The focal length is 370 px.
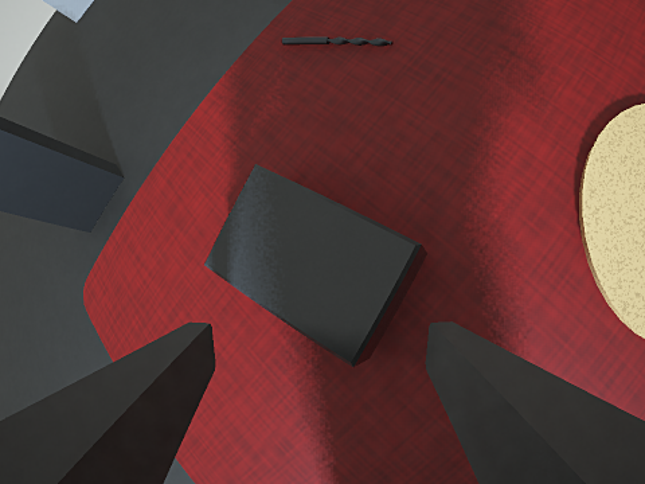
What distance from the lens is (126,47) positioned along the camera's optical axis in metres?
1.752

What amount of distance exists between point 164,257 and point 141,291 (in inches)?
0.89

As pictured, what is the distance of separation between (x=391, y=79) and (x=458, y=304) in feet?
0.296

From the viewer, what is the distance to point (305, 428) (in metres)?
0.127

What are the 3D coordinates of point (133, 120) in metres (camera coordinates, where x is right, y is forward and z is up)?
(-0.916, 1.563, 0.591)

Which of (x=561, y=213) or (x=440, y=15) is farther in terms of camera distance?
(x=440, y=15)

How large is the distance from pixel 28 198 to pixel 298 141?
1.579 m

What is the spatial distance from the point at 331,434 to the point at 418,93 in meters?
0.133

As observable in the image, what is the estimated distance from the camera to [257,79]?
0.162 metres

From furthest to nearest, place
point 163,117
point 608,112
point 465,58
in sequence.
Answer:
point 163,117 → point 465,58 → point 608,112

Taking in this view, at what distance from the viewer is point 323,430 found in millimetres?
124

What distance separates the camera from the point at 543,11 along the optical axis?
0.117 metres

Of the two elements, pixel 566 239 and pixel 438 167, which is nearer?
pixel 566 239

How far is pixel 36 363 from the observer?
1.632 meters

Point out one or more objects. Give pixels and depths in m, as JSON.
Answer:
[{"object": "block", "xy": [315, 264], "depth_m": 0.111}]

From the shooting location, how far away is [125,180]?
1.500 meters

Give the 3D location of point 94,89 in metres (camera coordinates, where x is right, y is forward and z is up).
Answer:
(-1.374, 1.801, 0.921)

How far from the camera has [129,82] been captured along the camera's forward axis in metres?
1.651
